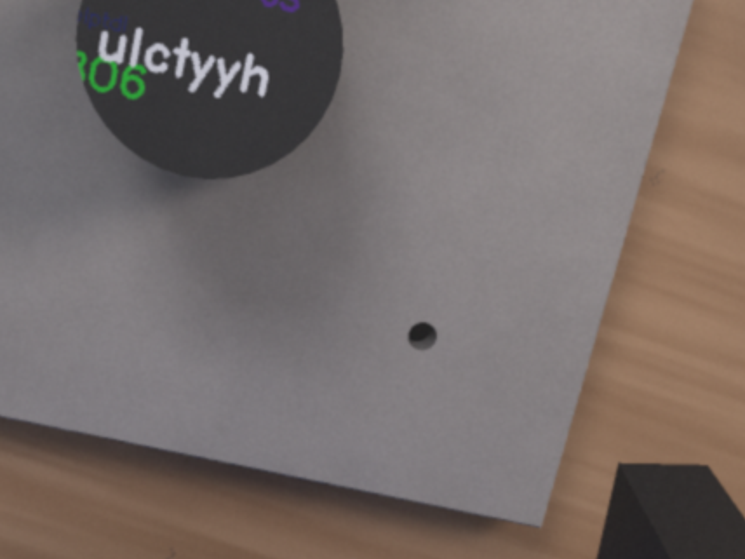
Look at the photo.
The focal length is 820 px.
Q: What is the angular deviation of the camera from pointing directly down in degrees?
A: 12
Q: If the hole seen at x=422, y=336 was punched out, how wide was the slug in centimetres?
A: 0.5
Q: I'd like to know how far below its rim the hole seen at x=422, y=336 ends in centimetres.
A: 0.6
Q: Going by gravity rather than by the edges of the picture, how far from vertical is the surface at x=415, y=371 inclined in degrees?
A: 90
